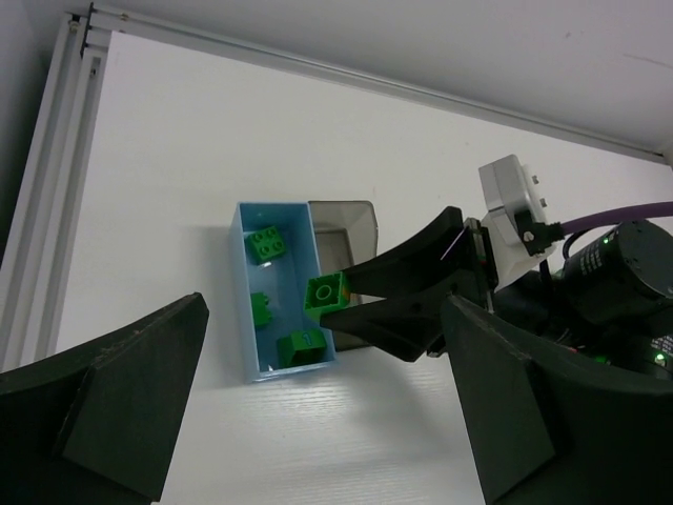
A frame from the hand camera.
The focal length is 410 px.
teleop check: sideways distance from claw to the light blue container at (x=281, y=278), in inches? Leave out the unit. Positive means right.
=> -2.3
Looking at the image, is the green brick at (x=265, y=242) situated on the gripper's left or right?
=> left
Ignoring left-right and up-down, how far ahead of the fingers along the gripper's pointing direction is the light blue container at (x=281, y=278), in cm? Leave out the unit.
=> 19.3
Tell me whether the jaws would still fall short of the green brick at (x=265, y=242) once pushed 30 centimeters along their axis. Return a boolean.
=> false
